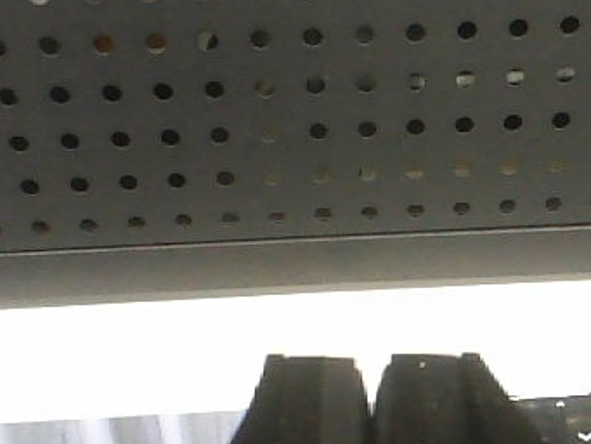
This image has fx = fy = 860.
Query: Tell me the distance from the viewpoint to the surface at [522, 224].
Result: 11.7 in or so.
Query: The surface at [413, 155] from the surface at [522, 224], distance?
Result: Close to 1.9 in.
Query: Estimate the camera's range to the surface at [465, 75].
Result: 10.7 in or so.
